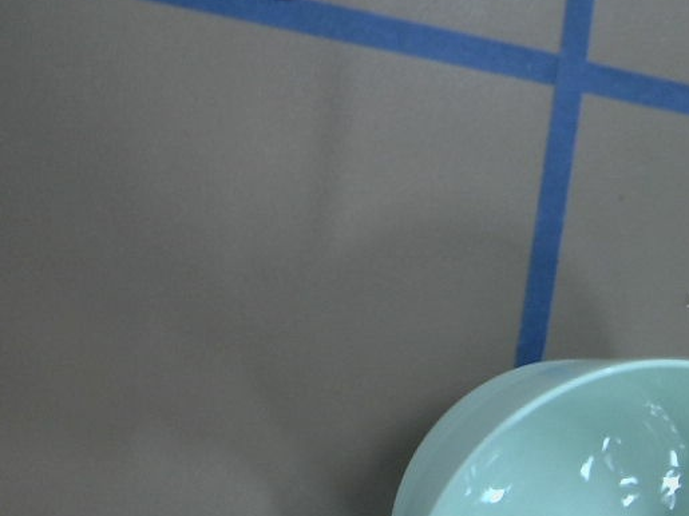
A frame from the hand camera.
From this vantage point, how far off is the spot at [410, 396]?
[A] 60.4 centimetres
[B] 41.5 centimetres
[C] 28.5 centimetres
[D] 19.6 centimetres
D
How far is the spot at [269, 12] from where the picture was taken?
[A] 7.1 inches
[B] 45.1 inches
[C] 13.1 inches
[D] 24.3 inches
A
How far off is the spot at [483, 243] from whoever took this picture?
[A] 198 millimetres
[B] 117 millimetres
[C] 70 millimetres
A
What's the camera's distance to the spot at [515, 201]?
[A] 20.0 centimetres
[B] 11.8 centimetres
A
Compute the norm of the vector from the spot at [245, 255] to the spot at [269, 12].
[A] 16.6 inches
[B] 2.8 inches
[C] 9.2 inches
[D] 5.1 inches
B
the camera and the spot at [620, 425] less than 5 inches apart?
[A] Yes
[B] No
B
